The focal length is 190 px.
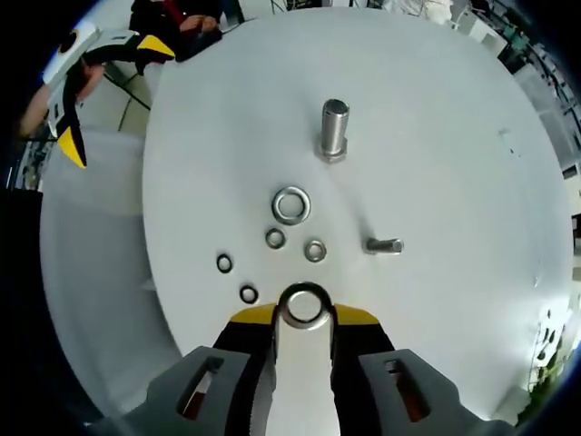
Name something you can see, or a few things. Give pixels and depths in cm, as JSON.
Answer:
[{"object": "large bolt", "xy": [333, 128], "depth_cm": 12.8}]

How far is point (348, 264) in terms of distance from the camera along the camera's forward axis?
162 millimetres

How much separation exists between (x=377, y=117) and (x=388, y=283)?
0.569 ft

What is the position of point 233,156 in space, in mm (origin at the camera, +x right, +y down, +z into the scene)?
(-66, -69, 186)

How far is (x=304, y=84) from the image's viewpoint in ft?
0.627

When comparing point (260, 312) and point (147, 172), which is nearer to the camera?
point (260, 312)

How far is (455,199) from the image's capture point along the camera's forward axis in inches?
6.18

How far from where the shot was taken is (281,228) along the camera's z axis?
0.172m

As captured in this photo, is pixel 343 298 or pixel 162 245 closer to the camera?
pixel 343 298

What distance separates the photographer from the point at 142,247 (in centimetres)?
19.3

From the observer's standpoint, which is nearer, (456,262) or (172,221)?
(456,262)

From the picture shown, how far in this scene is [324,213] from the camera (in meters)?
0.170

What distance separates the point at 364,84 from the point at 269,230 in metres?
0.210

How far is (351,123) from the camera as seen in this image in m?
0.178

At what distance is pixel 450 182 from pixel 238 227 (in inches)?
9.12

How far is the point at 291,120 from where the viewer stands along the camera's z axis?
0.185m

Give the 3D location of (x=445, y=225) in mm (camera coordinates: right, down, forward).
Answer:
(153, 3, 155)

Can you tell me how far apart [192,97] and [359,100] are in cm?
23.2
